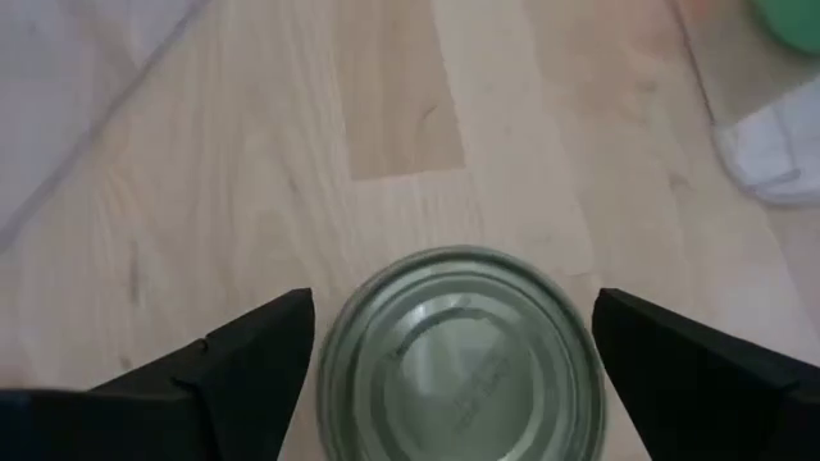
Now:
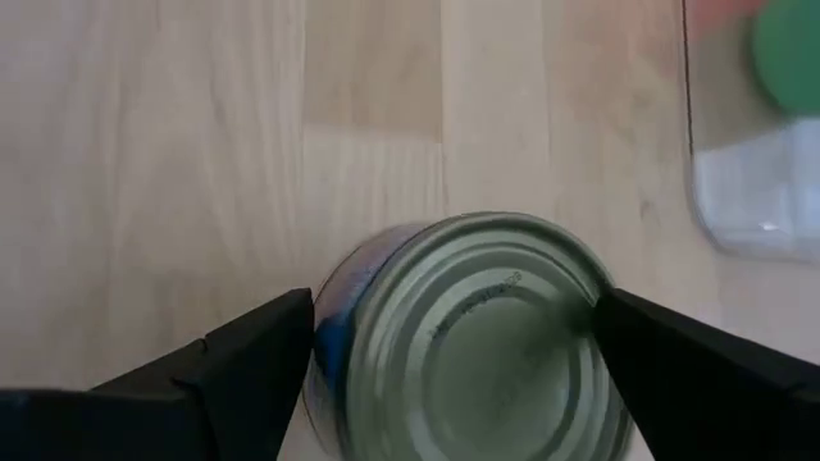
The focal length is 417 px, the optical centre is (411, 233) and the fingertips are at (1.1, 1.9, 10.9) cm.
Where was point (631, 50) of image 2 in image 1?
[627, 48]
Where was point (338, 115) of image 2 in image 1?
[378, 167]
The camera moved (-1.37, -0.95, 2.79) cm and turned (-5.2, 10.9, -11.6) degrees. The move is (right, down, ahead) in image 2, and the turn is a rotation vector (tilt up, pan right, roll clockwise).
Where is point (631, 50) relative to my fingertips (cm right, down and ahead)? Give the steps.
In image 1: (627, 48)
Lens distortion: small
Without the rotation = (627, 48) rotated by (5.2, -10.9, 11.6) degrees = (575, 57)
Shift in x = 575 - 631 = -56 px
Pixels from centre = 575 - 411 = 164 px
Depth = (focal length × move right - pixels from centre × move ahead) / shift = (417 × (-1.37) - 164 × 2.79) / (-56) = (-571.29 - 457.56) / (-56) = -1028.85 / (-56) = 18.4 cm
Right of the camera ≈ 9.8 cm
Down from the camera ≈ -8.2 cm
Offset = (right, down, depth) - fingertips = (9.8, -8.2, 18.4) - (1.1, 1.9, 10.9) = (8.7, -10.1, 7.5) cm
Between the fingers? no
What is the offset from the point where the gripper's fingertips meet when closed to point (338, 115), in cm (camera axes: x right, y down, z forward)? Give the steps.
In image 1: (378, 167)
Lens distortion: small
Without the rotation = (378, 167) rotated by (5.2, -10.9, 11.6) degrees = (314, 111)
Shift in x = 314 - 338 = -24 px
Pixels from centre = 314 - 411 = -97 px
Depth = (focal length × move right - pixels from centre × move ahead) / shift = (417 × (-1.37) - (-97) × 2.79) / (-24) = (-571.29 - (-270.63)) / (-24) = -300.66 / (-24) = 12.5 cm
Right of the camera = (x - centre x) × depth / focal length = (338 - 411) × 12.5 / 417 = -2.2 cm
Down from the camera = (y - centre y) × depth / focal length = (115 - 233) × 12.5 / 417 = -3.5 cm
Offset = (right, down, depth) - fingertips = (-2.2, -3.5, 12.5) - (1.1, 1.9, 10.9) = (-3.3, -5.4, 1.6) cm
Between the fingers? no
